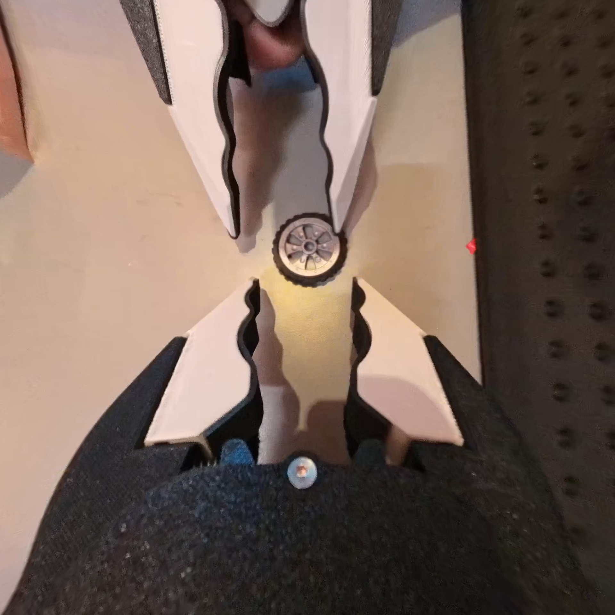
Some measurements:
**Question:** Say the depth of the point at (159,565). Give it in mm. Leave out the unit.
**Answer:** 40

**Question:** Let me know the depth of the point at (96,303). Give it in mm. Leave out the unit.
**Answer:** 166

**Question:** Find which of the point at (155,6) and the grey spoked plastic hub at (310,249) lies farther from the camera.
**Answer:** grey spoked plastic hub at (310,249)

